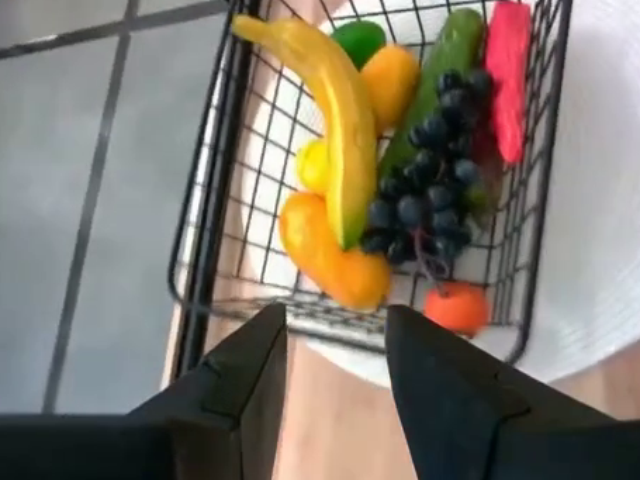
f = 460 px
Operator: Tell me which of the yellow banana at (334, 117) and pixel (384, 37) sits nearer to the lens.
Robot: the yellow banana at (334, 117)
Operator: Tell me which of pixel (388, 85) and pixel (93, 111) sits nearer to the lens.
Robot: pixel (388, 85)
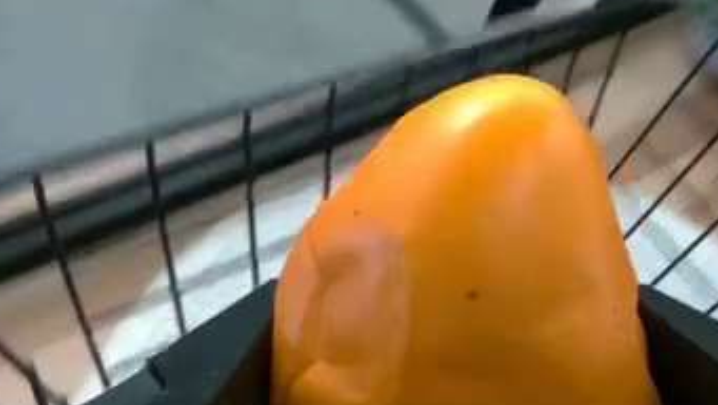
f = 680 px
Operator: Tell me which of the orange mango at (466, 338) and pixel (131, 207) sits nearer to the lens.
Robot: the orange mango at (466, 338)
Operator: Tell me which of pixel (238, 190) and pixel (102, 342) sits nearer to the lens.
Robot: pixel (102, 342)
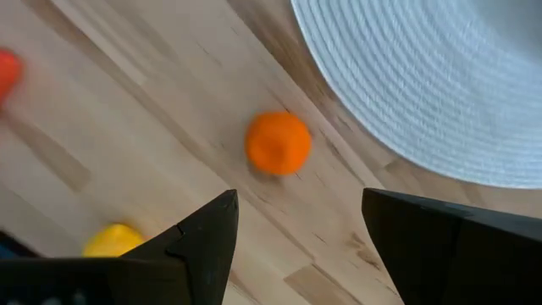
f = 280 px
Operator: Tell me which of the mat at (440, 76) and pixel (448, 277) sits nearer to the lens.
Robot: pixel (448, 277)
Operator: Tell me which of pixel (201, 155) and pixel (267, 143) sits nearer to the lens.
Robot: pixel (267, 143)
